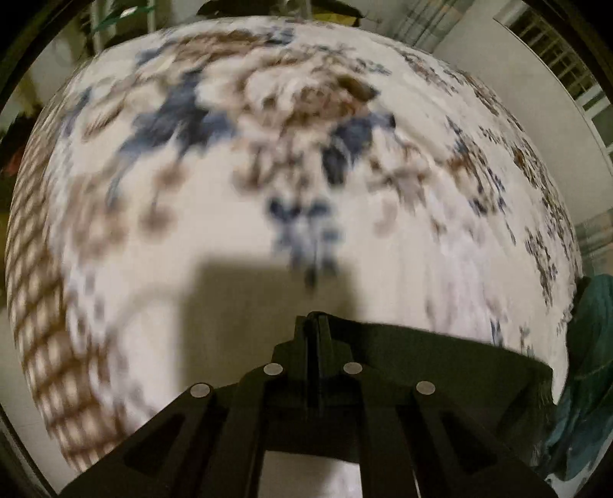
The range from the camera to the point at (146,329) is 5.0 inches.
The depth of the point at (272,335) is 6.1 inches.
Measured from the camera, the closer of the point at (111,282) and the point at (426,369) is the point at (111,282).
